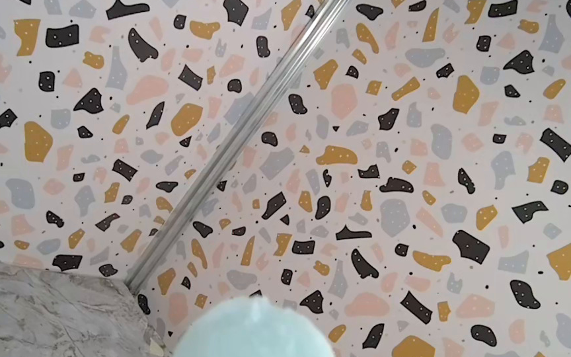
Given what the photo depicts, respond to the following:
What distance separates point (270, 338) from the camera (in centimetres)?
6.2

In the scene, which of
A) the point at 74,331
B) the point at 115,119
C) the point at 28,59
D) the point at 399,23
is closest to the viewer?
the point at 28,59

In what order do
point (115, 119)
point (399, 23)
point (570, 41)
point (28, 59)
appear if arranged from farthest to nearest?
point (399, 23) > point (570, 41) > point (115, 119) > point (28, 59)

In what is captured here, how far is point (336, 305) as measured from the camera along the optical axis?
75.7 cm

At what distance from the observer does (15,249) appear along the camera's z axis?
26.93 inches

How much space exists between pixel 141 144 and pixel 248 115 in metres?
0.226

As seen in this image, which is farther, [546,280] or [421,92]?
[421,92]

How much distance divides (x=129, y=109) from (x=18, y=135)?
164 millimetres

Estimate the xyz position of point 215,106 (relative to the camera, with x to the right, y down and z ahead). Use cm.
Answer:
(-13.3, -11.5, 83.2)

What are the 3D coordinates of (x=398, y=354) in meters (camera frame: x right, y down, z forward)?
(0.181, 0.270, 0.698)

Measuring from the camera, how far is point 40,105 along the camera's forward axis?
60.2 centimetres

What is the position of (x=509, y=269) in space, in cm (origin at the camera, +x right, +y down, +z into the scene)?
(33.8, 13.4, 68.3)

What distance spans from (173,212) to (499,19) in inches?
26.24

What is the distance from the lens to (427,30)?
83.0 centimetres

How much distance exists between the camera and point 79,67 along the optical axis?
0.616m

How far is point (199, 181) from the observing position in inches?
35.27

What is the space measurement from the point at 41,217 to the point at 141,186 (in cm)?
17.7

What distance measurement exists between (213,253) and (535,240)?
21.95 inches

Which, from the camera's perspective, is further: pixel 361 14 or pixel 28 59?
pixel 361 14

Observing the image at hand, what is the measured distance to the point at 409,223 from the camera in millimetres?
753

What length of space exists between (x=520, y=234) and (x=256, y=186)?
0.459m

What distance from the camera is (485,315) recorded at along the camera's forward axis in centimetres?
67.3

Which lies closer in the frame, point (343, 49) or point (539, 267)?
point (539, 267)
